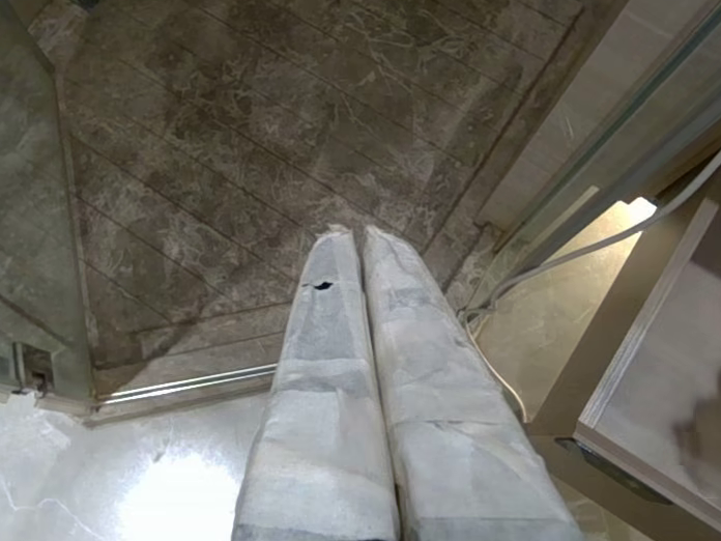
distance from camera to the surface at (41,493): 62.9 centimetres
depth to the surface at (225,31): 78.0 centimetres
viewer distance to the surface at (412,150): 75.4 centimetres
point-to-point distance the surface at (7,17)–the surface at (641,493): 67.8 centimetres
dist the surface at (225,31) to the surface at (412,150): 26.1 centimetres
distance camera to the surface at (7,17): 63.1 centimetres
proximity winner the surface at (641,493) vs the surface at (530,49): the surface at (641,493)
